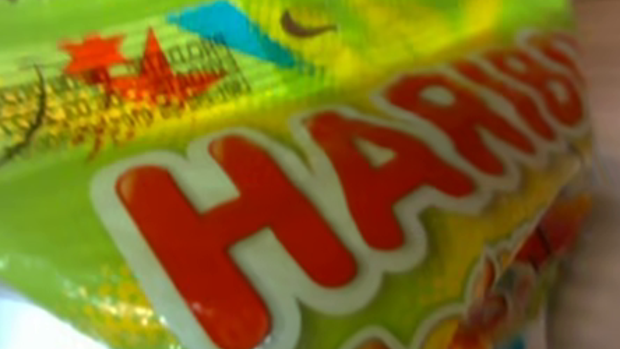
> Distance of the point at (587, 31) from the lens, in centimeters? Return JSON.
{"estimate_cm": 63}
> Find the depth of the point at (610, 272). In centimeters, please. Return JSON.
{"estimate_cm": 48}
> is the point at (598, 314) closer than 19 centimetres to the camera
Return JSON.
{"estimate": false}
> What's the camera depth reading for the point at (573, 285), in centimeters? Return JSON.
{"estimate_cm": 51}
